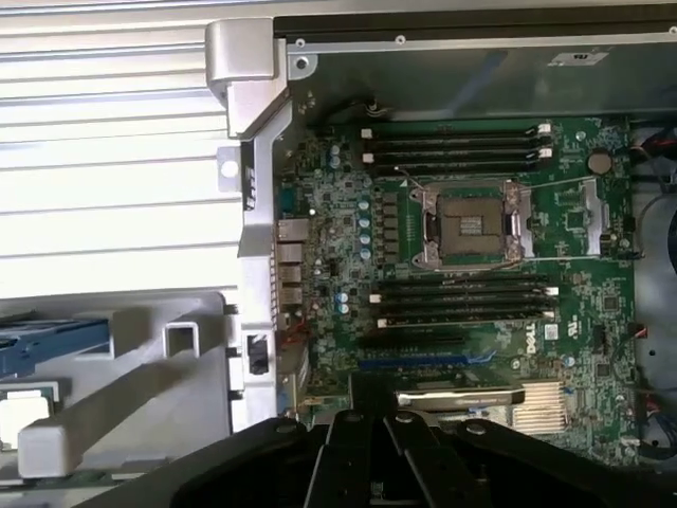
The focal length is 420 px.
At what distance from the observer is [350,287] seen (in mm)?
359

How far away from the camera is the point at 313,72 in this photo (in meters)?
0.209

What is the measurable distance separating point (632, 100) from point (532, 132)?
7.4 cm

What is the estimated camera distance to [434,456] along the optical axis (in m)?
0.087

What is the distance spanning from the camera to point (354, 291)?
0.357m

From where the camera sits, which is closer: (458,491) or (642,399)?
(458,491)

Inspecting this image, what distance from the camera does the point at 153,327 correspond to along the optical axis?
0.376 meters

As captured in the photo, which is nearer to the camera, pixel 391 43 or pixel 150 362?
pixel 391 43

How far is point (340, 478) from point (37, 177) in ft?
1.377

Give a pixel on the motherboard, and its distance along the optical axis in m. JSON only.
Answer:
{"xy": [476, 265], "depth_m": 0.358}

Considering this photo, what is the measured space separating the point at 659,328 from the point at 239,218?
39.1 centimetres

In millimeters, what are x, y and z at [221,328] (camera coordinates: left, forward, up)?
(105, 376, -63)

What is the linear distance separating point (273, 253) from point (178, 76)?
0.814 ft

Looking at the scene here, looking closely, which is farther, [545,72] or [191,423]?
[191,423]

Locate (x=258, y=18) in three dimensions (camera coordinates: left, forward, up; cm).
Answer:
(4.0, 20.6, 12.0)

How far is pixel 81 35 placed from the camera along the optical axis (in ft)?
1.225

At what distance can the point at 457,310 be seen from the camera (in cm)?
35.1

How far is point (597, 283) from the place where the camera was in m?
0.361
